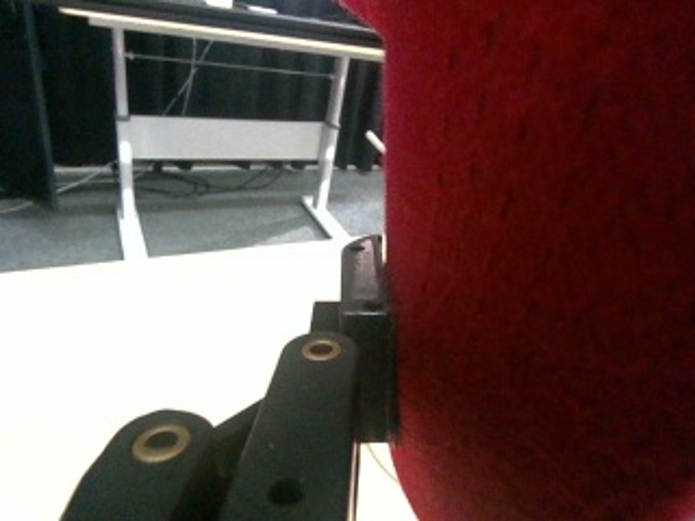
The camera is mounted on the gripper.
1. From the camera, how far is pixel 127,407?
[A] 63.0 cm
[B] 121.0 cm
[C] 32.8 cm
C
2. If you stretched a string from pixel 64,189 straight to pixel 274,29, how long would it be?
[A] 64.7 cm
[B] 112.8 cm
B
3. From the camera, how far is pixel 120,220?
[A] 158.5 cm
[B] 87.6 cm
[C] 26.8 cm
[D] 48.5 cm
A
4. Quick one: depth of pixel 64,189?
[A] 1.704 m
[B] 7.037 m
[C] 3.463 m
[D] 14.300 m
A
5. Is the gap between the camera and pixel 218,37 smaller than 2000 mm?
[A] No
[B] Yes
B
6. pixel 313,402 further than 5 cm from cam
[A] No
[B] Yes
B
